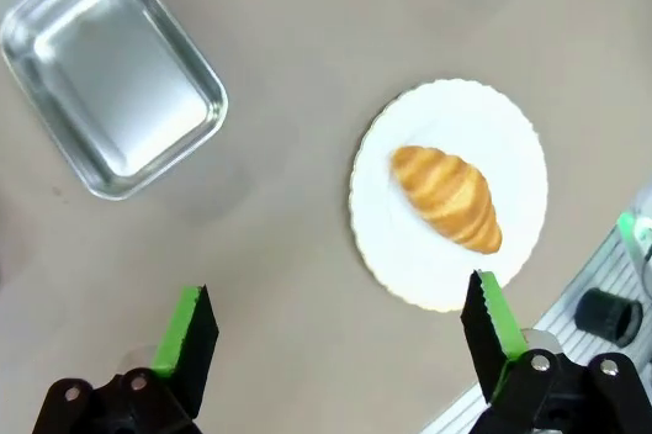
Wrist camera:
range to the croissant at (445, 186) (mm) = 380
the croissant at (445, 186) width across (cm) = 6.7
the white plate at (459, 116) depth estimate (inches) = 16.4
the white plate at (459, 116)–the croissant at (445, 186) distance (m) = 0.081
